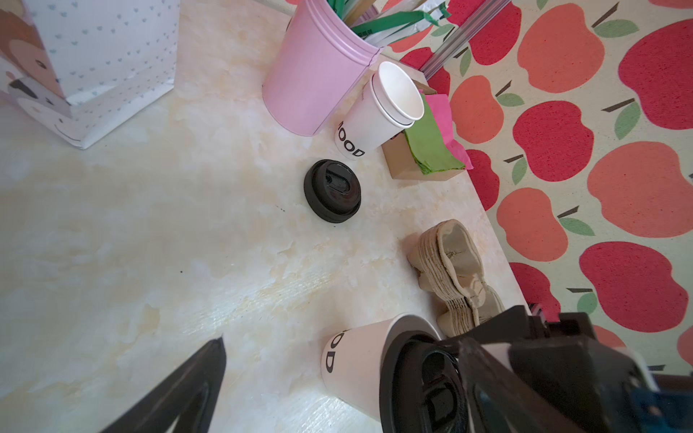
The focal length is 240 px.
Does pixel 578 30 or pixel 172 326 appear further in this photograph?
pixel 578 30

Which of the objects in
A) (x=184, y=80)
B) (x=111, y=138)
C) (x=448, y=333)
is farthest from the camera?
(x=448, y=333)

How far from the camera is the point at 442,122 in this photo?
0.585 m

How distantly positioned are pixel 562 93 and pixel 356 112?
565 millimetres

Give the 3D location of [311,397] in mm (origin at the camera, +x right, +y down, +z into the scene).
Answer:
(-31, 181, 252)

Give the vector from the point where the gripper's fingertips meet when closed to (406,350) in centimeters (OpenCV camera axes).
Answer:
(5.0, 4.8, 9.0)

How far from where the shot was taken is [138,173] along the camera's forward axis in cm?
23.3

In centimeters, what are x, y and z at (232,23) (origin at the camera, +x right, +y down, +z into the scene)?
(-16.5, -26.7, 36.8)

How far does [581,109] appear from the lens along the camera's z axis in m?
0.554

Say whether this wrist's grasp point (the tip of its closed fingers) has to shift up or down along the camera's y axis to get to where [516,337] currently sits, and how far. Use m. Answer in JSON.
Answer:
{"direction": "down", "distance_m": 0.022}

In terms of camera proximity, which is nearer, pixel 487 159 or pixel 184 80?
pixel 184 80

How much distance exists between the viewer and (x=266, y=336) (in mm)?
247

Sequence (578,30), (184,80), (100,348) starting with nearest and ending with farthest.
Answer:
(100,348)
(184,80)
(578,30)

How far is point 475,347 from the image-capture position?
3.32 inches

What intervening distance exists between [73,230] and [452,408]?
0.318 m

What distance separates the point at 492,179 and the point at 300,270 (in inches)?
25.99

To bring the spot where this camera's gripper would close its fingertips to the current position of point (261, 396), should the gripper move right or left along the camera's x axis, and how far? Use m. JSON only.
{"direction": "left", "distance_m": 0.074}

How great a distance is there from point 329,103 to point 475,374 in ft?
1.019

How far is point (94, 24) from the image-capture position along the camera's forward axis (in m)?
0.154

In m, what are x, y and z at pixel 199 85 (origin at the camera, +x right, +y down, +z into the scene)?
(-0.176, -0.146, 0.301)

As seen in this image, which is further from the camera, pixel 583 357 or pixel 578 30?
pixel 578 30

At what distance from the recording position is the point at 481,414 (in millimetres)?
81

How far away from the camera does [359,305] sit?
1.066ft

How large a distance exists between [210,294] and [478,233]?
591 millimetres

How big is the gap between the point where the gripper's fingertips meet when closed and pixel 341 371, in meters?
0.165

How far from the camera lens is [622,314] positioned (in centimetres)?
54.3

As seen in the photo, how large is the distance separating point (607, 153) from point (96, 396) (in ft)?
2.866
